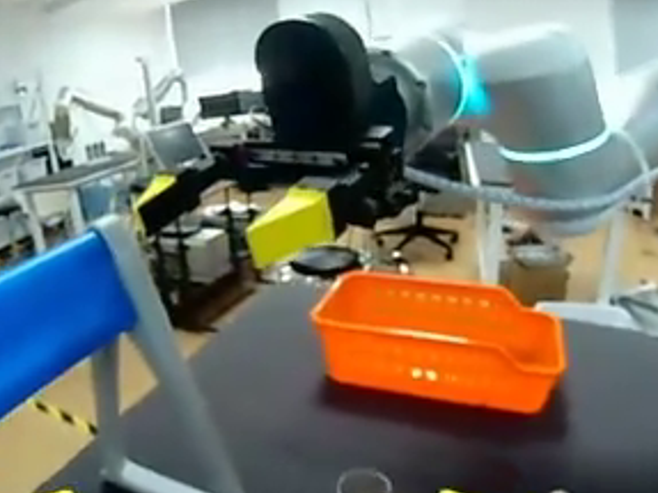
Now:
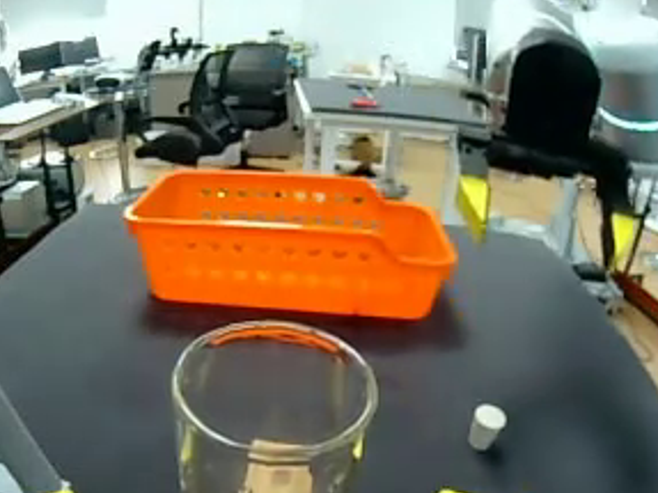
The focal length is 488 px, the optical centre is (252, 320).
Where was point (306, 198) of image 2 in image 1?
[453, 302]
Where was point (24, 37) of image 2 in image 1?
[202, 83]
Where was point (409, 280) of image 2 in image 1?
[526, 382]
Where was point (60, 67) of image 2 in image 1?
[240, 115]
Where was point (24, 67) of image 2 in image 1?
[204, 113]
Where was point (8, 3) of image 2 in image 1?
[183, 48]
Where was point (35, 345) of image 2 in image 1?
[235, 406]
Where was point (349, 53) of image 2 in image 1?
hidden
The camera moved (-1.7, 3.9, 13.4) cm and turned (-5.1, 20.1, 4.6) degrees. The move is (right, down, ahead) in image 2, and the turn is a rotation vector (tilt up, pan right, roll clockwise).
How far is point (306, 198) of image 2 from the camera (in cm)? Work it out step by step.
In image 1: (453, 302)
Lens distortion: too large to triangulate
Depth: about 51.7 cm
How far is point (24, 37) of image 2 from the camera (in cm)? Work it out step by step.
In image 1: (202, 83)
Lens distortion: too large to triangulate
Depth: about 478.7 cm
